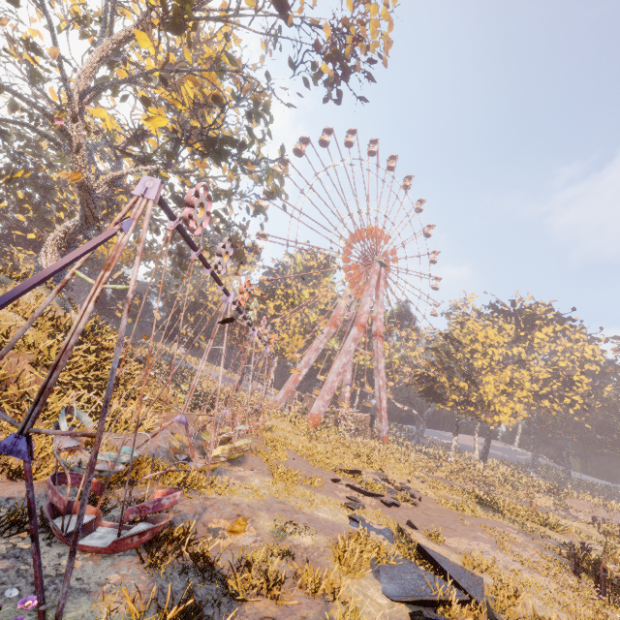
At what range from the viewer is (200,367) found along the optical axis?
10.5 meters

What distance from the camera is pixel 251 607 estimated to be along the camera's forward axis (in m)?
5.05

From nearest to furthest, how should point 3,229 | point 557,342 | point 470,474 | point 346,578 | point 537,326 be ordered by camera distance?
point 346,578 < point 470,474 < point 3,229 < point 537,326 < point 557,342

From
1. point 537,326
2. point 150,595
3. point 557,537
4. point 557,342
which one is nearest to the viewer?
point 150,595

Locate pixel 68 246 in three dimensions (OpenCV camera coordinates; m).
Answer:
(-16.91, -4.44, 21.69)

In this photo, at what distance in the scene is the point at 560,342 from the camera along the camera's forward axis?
6956 centimetres

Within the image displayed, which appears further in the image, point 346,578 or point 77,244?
point 77,244

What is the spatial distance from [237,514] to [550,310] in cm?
6294

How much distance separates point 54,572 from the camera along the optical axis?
4.74 m

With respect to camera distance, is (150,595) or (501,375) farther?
(501,375)

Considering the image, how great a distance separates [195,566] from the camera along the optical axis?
18.2 feet

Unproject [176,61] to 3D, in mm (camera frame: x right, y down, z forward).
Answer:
(-7654, -14278, 17812)

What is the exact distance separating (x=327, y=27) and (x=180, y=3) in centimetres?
674

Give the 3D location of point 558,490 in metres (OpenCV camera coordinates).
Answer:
(32.44, 23.59, 40.47)

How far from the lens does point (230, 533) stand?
4.23 m

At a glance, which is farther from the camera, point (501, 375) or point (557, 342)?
point (557, 342)

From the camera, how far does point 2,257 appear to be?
40688 mm

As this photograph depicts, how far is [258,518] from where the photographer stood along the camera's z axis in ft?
28.6

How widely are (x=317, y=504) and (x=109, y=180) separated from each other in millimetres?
19404

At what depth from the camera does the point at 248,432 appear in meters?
22.5

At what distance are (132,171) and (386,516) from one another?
21681mm

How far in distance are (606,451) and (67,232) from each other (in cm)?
8562

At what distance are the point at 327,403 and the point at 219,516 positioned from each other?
31.3 m
